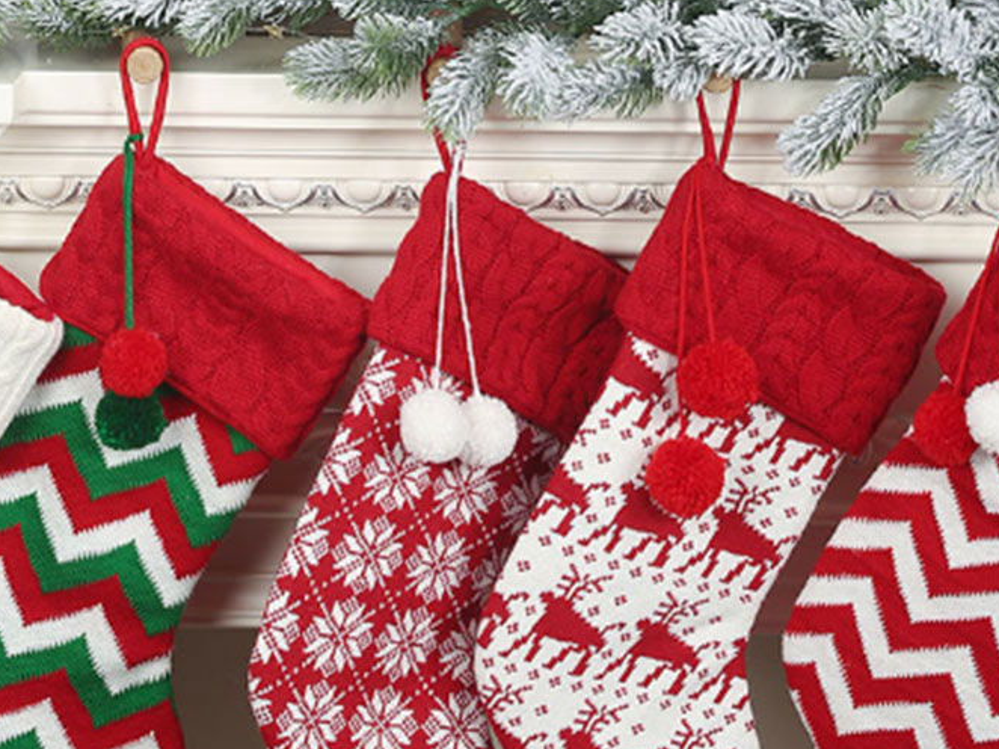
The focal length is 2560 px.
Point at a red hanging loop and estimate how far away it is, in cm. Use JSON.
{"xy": [159, 92], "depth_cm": 160.0}
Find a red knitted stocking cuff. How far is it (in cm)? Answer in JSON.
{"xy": [786, 304], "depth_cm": 157.7}
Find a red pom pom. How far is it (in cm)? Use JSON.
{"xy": [684, 476], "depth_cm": 154.9}
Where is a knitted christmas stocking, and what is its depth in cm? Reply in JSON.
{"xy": [687, 521], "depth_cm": 160.3}
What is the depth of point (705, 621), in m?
1.64
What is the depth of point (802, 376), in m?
1.58
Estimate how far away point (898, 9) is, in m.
1.53
